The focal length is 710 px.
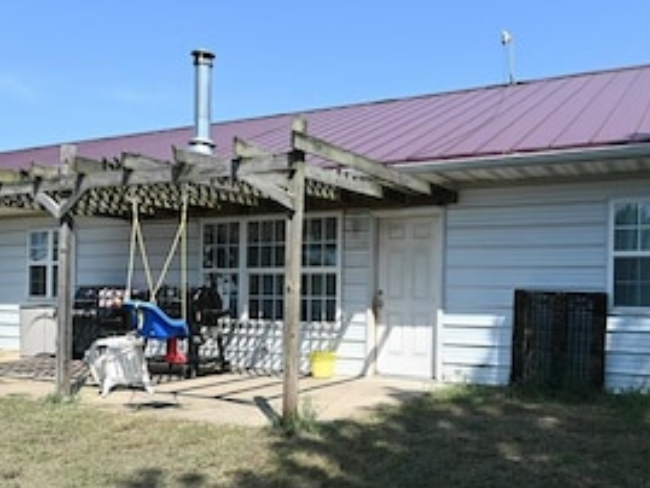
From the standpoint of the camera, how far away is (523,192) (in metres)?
8.08

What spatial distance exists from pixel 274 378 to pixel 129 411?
2700 mm

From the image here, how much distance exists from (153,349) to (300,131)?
5.38 metres

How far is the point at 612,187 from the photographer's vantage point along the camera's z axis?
294 inches

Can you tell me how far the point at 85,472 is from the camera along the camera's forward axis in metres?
4.89

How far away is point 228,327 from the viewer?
10.6 meters

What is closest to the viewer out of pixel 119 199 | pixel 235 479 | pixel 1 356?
pixel 235 479

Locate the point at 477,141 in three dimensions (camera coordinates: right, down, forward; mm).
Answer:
(1785, -1186, 8199)

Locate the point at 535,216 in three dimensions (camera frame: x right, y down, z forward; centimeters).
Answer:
(243, -32, 799)

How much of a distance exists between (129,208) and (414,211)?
14.6 feet

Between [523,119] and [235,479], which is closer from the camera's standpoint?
[235,479]

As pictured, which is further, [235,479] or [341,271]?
[341,271]

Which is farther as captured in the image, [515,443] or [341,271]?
[341,271]

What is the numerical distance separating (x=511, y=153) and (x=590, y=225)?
126cm

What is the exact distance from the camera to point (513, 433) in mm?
5530

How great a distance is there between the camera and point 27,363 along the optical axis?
1156cm

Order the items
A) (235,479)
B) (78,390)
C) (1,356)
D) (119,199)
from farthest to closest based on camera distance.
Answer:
1. (1,356)
2. (119,199)
3. (78,390)
4. (235,479)

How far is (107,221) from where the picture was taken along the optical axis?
1251 centimetres

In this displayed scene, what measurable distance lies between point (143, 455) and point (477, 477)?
2430mm

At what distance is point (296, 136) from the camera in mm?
6060

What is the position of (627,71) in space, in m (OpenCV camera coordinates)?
(4.47, -2.56, 10.21)

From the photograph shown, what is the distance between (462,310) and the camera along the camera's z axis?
331 inches

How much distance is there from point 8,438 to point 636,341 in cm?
593
